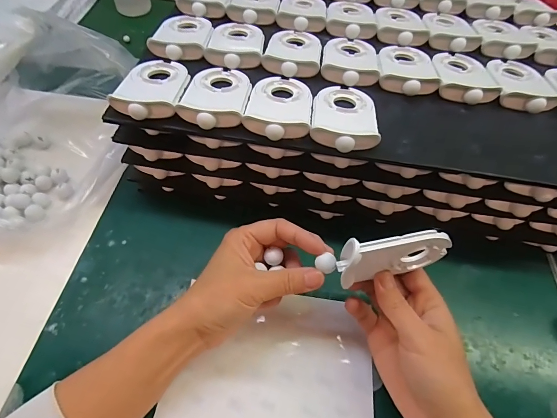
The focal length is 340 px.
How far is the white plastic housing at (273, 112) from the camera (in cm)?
31.0
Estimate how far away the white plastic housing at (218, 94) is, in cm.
31.5
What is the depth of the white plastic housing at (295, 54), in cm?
36.0
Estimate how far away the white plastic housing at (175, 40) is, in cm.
36.8
